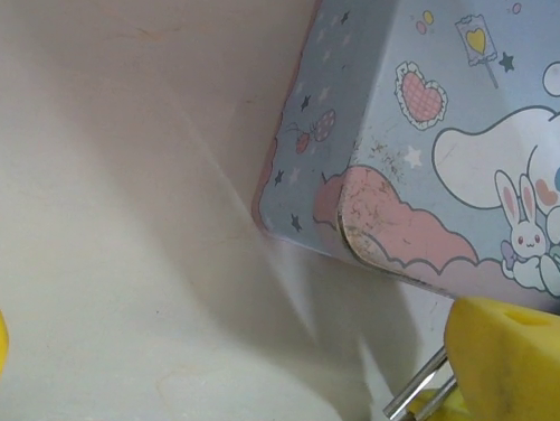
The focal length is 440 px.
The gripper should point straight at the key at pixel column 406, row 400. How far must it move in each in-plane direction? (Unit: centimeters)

About 7.8 centimeters to the right and 10.1 centimeters down.

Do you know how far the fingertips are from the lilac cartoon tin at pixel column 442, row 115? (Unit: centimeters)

About 8.4 centimeters.

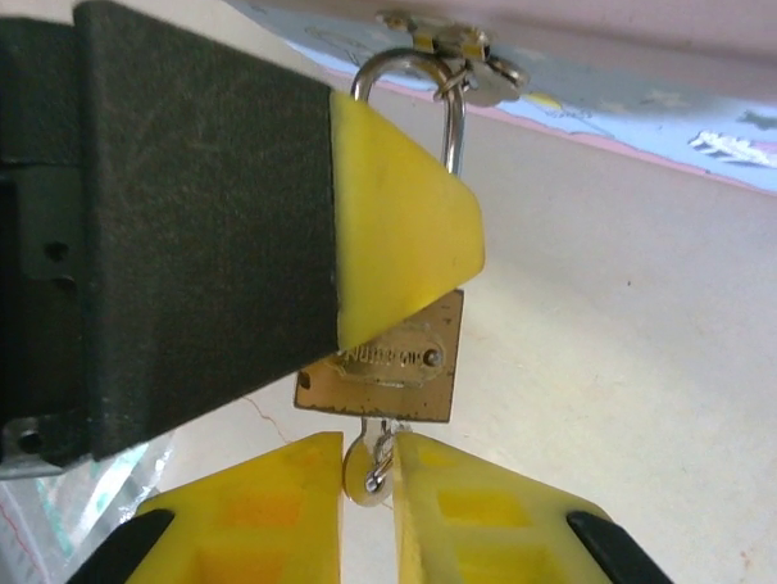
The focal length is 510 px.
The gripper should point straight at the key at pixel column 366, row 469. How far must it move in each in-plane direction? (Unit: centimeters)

About 0.1 centimeters to the left and 0.4 centimeters down.

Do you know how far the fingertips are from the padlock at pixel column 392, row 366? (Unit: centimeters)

About 1.8 centimeters.

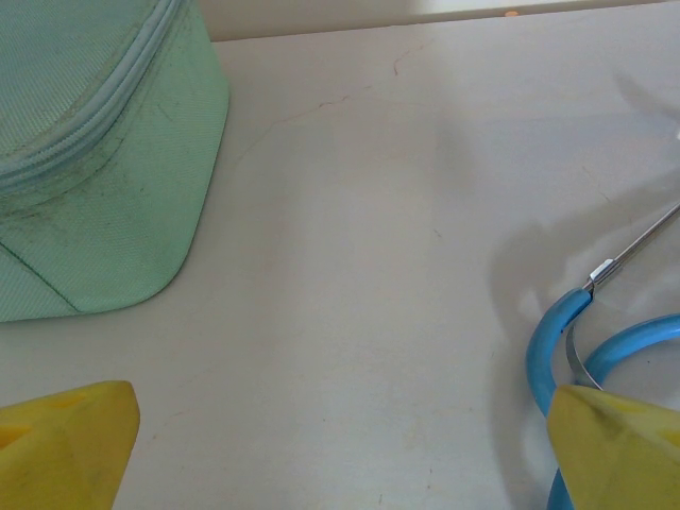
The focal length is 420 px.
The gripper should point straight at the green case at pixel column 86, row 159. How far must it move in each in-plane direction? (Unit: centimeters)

About 9.7 centimeters to the left and 3.4 centimeters up.

